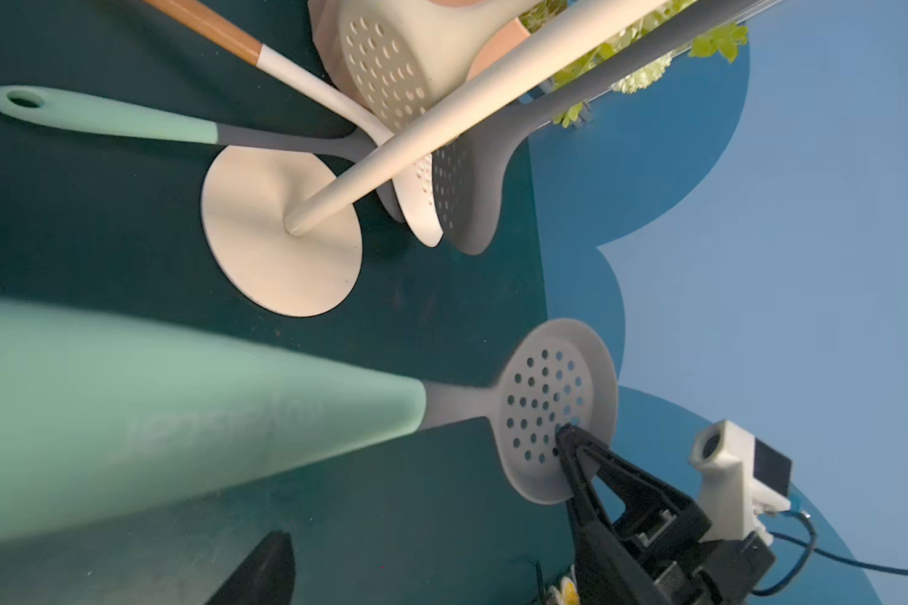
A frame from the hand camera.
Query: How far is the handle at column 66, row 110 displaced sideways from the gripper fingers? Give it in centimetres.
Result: 20.6 centimetres left
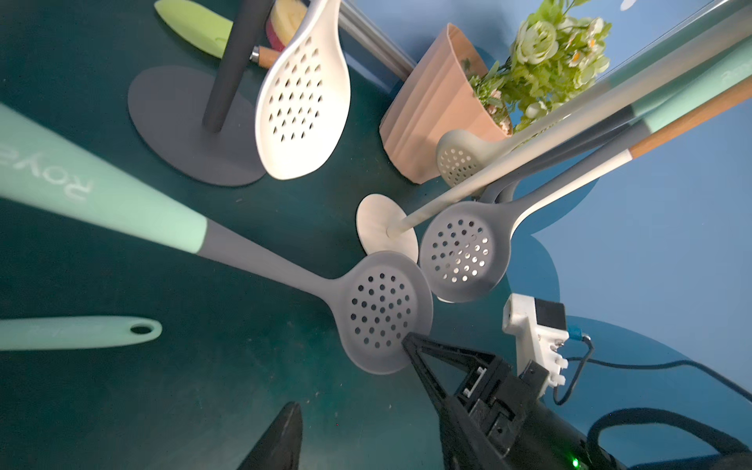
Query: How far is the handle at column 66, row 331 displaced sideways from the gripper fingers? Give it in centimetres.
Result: 20.1 centimetres left
